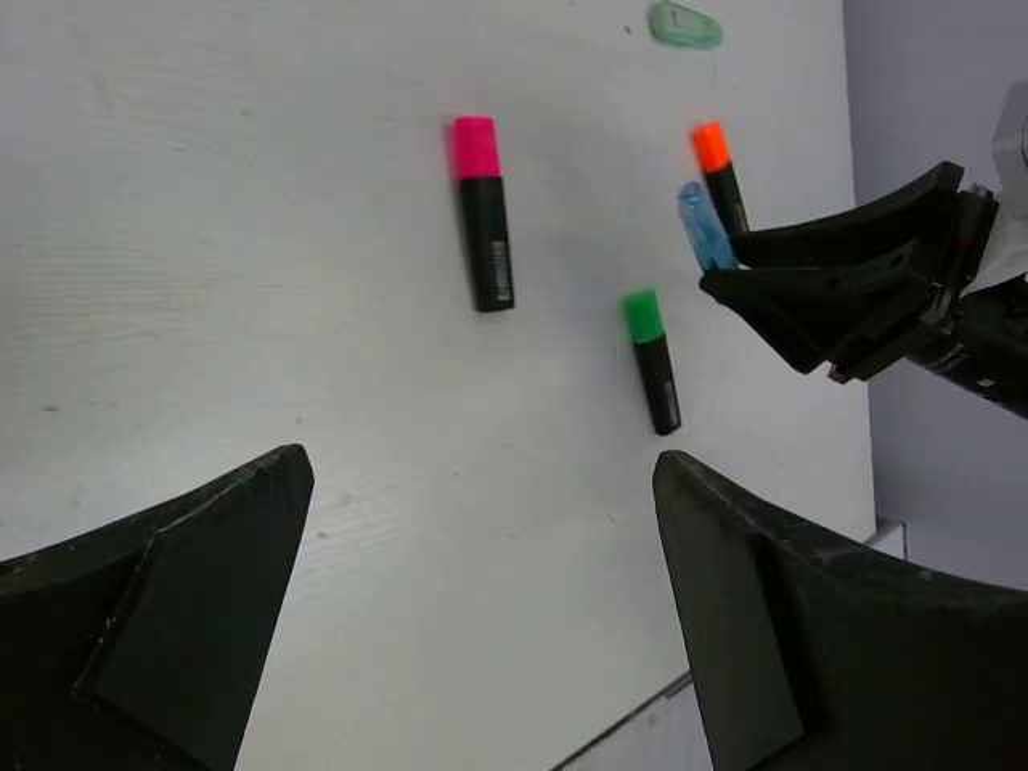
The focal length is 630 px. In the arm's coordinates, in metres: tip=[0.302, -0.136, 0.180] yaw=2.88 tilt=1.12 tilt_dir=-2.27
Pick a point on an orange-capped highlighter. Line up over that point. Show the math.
Orange-capped highlighter: at (709, 137)
Spot straight below the gripper: (244, 449)
Gap right in the picture ~ 0.333 m
Gap up in the picture ~ 0.237 m
Picture right, in the arm's axes = (cos(yaw), sin(yaw)) = (cos(2.88), sin(2.88)) = (-0.966, 0.259)
Picture up, in the arm's axes = (-sin(yaw), cos(yaw)) = (-0.259, -0.966)
Move = gap right * picture right + gap up * picture up = 0.333 * (-0.966, 0.259) + 0.237 * (-0.259, -0.966) = (-0.383, -0.143) m
New position = tip + move = (0.302, -0.136) + (-0.383, -0.143) = (-0.081, -0.279) m
Distance to move = sqrt((-0.383)**2 + (-0.143)**2) = 0.409 m
Lined up before the move (within 0.02 m)? 0.409 >= 0.02, so no
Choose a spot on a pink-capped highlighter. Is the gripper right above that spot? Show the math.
Pink-capped highlighter: at (476, 151)
Spot straight below the gripper: (244, 449)
Gap right in the picture ~ 0.108 m
Gap up in the picture ~ 0.158 m
Picture right, in the arm's axes = (cos(yaw), sin(yaw)) = (cos(2.88), sin(2.88)) = (-0.966, 0.259)
Picture up, in the arm's axes = (-sin(yaw), cos(yaw)) = (-0.259, -0.966)
Move = gap right * picture right + gap up * picture up = 0.108 * (-0.966, 0.259) + 0.158 * (-0.259, -0.966) = (-0.145, -0.125) m
New position = tip + move = (0.302, -0.136) + (-0.145, -0.125) = (0.157, -0.261) m
Distance to move = sqrt((-0.145)**2 + (-0.125)**2) = 0.191 m
Lined up (within 0.02 m)? 0.191 >= 0.02, so no
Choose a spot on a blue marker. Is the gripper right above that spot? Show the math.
Blue marker: at (709, 236)
Spot straight below the gripper: (244, 449)
Gap right in the picture ~ 0.222 m
Gap up in the picture ~ 0.119 m
Picture right, in the arm's axes = (cos(yaw), sin(yaw)) = (cos(2.88), sin(2.88)) = (-0.966, 0.259)
Picture up, in the arm's axes = (-sin(yaw), cos(yaw)) = (-0.259, -0.966)
Move = gap right * picture right + gap up * picture up = 0.222 * (-0.966, 0.259) + 0.119 * (-0.259, -0.966) = (-0.245, -0.057) m
New position = tip + move = (0.302, -0.136) + (-0.245, -0.057) = (0.057, -0.193) m
Distance to move = sqrt((-0.245)**2 + (-0.057)**2) = 0.252 m
Lined up (within 0.02 m)? 0.252 >= 0.02, so no
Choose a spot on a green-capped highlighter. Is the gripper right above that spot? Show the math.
Green-capped highlighter: at (640, 305)
Spot straight below the gripper: (244, 449)
Gap right in the picture ~ 0.254 m
Gap up in the picture ~ 0.095 m
Picture right, in the arm's axes = (cos(yaw), sin(yaw)) = (cos(2.88), sin(2.88)) = (-0.966, 0.259)
Picture up, in the arm's axes = (-sin(yaw), cos(yaw)) = (-0.259, -0.966)
Move = gap right * picture right + gap up * picture up = 0.254 * (-0.966, 0.259) + 0.095 * (-0.259, -0.966) = (-0.270, -0.026) m
New position = tip + move = (0.302, -0.136) + (-0.270, -0.026) = (0.032, -0.162) m
Distance to move = sqrt((-0.270)**2 + (-0.026)**2) = 0.271 m
Lined up (within 0.02 m)? 0.271 >= 0.02, so no
